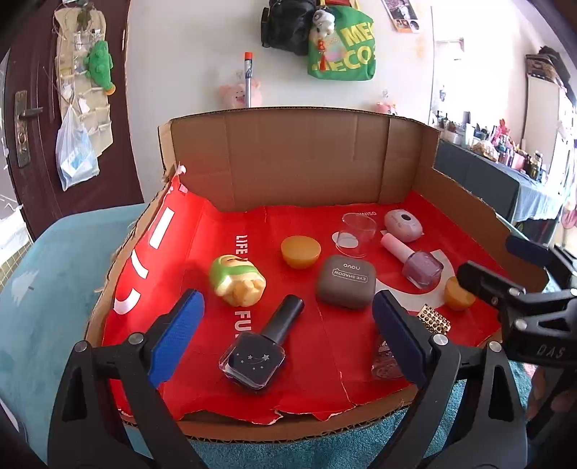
The actual distance between the green-yellow toy at column 236, row 279 and the surface at column 179, row 219 is close to 11 cm.
The actual distance between the cardboard box at column 299, row 162 and the grey eyeshadow case at column 346, row 281 is close to 17 cm.
The actual distance between the orange cap at column 301, row 250 and the black nail polish bottle at column 259, row 346 is close to 10 cm.
The actual distance between the surface at column 239, row 138 and the surface at column 158, row 71 is close to 108 cm.
The actual distance between the surface at column 225, row 341 and the surface at column 444, row 213 is close to 31 cm.
The actual distance between the surface at column 466, row 295 and the surface at column 124, row 101 is close to 145 cm.
Relative to the camera, the cardboard box at column 299, row 162 sits at a depth of 27 cm.
Taking the surface at column 466, row 295 as the reference, the surface at column 444, row 213 is farther away by 10 cm.
